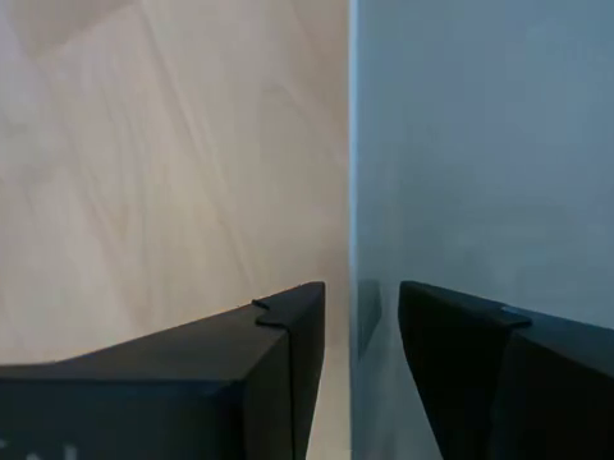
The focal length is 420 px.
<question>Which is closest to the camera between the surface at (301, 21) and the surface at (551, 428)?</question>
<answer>the surface at (551, 428)</answer>
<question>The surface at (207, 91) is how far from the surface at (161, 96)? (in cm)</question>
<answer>1.6 cm</answer>
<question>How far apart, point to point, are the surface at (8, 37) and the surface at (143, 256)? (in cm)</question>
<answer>9.2 cm</answer>
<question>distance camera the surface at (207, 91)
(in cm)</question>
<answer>13.5 cm</answer>
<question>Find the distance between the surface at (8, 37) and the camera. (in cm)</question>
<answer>15.0 cm</answer>
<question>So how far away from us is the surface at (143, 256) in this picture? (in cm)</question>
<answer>14.3 cm</answer>
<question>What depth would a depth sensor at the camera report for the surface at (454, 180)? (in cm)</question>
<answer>12.0 cm</answer>
